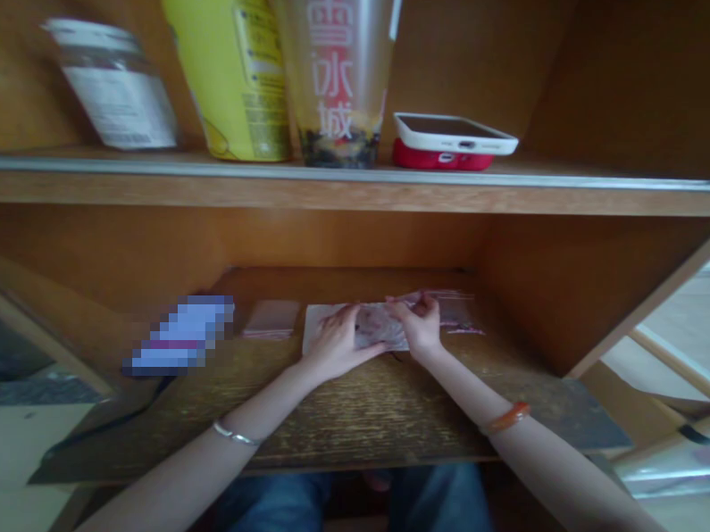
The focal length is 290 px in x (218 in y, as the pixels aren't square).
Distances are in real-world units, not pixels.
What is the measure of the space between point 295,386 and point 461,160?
1.178 ft

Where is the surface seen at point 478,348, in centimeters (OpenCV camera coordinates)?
(19.5, 17.2, 43.4)

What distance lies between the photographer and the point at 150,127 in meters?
0.25

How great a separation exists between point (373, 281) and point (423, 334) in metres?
0.24

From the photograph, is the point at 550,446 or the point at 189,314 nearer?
the point at 550,446

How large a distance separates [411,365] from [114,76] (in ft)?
1.59

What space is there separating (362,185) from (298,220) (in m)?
0.45

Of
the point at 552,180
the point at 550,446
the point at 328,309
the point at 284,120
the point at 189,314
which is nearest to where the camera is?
the point at 552,180

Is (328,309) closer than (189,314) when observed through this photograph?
No

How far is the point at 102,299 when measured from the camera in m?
0.35

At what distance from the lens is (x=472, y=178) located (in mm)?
180

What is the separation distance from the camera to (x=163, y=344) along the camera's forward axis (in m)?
0.40

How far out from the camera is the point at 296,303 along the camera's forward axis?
0.53 meters

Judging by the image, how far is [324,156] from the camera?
205 millimetres

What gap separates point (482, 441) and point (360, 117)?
0.42 meters

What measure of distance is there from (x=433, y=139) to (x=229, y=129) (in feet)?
0.49

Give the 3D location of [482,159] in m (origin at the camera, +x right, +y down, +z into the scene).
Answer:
(0.109, -0.120, 0.232)

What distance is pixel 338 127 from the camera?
0.611ft

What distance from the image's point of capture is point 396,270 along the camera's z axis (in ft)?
2.05

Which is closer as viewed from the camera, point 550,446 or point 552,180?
point 552,180

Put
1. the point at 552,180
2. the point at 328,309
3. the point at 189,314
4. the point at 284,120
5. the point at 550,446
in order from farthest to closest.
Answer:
1. the point at 328,309
2. the point at 189,314
3. the point at 550,446
4. the point at 284,120
5. the point at 552,180

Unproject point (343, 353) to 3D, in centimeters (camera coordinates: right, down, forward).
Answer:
(-1.2, 15.0, 37.3)

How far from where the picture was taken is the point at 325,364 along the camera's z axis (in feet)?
1.19
